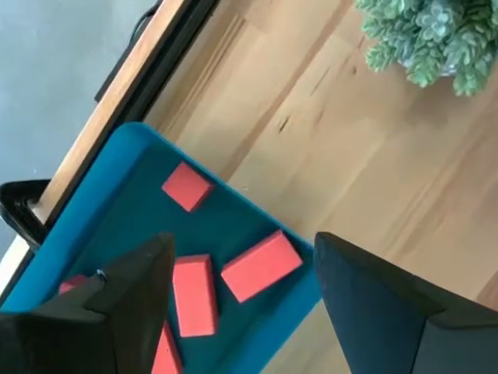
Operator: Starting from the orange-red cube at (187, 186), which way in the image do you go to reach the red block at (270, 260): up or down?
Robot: Down.
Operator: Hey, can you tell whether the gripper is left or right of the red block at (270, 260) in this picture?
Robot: Left.
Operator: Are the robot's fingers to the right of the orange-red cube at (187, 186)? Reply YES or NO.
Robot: YES.
